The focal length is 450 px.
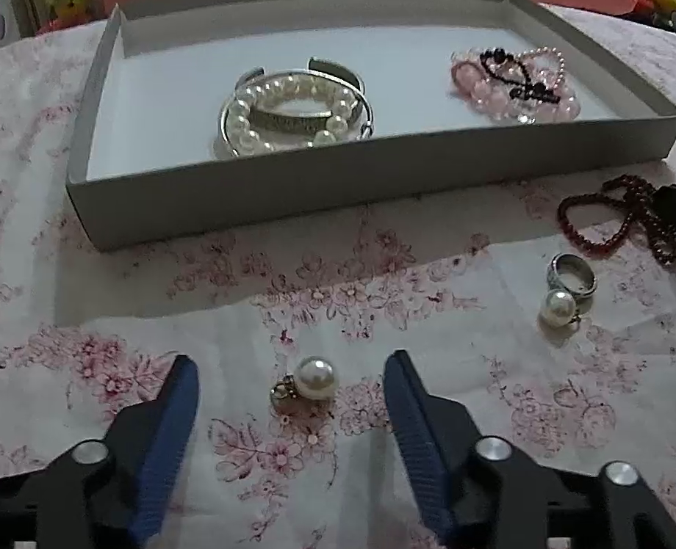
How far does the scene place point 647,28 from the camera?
45.0 cm

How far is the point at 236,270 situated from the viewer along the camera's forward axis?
15.9 centimetres

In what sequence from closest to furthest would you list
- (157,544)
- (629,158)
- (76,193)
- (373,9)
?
(157,544) → (76,193) → (629,158) → (373,9)

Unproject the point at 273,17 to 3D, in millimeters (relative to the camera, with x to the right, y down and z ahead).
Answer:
(-43, -185, 287)

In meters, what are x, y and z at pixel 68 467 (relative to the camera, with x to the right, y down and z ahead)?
(-0.047, 0.035, 0.065)

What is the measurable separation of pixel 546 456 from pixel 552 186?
0.132 m

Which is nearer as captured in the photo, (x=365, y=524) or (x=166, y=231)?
(x=365, y=524)

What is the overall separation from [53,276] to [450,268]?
0.151 meters

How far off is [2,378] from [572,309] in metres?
0.201

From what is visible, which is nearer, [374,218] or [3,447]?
[3,447]

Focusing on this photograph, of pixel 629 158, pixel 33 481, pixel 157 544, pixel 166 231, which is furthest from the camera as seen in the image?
pixel 629 158

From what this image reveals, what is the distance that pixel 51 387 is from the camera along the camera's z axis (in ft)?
0.402

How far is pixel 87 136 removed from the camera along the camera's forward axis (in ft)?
0.534

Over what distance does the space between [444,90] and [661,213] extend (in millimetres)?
142

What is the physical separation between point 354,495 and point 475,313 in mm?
75

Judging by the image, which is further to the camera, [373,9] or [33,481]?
[373,9]

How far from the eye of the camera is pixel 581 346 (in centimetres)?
14.7

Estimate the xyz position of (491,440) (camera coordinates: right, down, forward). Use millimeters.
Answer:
(30, 32, 80)

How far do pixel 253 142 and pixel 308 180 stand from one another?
45 millimetres

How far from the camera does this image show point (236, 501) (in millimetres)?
110

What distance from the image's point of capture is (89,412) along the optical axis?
0.120 meters

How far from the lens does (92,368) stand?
0.129 metres

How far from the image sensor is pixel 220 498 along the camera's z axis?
4.34 inches
